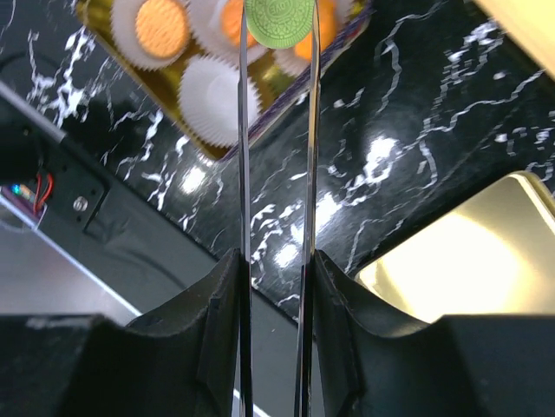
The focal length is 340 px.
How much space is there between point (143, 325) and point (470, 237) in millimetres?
308

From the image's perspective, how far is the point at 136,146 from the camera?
0.347 m

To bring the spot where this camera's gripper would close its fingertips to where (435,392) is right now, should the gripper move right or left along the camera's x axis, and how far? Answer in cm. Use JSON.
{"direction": "right", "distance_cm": 1.8}

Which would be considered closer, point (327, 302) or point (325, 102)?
point (327, 302)

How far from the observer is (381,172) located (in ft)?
0.998

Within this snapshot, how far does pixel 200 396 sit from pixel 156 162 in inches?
12.39

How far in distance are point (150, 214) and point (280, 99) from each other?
19.8 cm

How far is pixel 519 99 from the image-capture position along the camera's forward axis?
0.267 metres

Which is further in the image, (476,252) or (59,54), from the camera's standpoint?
(59,54)

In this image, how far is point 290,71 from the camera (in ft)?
0.875

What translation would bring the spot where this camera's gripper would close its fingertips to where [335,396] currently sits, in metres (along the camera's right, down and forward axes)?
(0.015, 0.025, -0.068)

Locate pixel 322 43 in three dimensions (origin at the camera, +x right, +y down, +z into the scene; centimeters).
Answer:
(3.1, -12.6, 25.1)

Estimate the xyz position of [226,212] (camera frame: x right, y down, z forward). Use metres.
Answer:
(-0.055, 0.000, 0.347)

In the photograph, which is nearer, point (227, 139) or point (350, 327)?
point (350, 327)

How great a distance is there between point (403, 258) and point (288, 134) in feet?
0.519

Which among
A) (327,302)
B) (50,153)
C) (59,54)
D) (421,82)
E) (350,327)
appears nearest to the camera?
(350,327)

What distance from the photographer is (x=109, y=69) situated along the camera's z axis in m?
0.330

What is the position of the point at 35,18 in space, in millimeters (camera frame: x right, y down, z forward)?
(-242, -190, 331)

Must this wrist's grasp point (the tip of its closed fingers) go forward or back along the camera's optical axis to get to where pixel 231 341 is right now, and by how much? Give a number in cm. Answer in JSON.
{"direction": "back", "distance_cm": 4.8}

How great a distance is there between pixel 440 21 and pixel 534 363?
0.989 ft

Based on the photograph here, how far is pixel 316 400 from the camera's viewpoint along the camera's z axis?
0.385 m

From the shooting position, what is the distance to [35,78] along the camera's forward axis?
0.349m

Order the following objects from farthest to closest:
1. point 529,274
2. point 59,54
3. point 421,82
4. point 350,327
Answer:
point 59,54 → point 529,274 → point 421,82 → point 350,327

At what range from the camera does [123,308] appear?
40.8 cm

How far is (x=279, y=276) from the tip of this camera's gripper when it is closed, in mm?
211

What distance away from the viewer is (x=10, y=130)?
1.113 feet

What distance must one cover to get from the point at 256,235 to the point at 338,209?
0.088 m
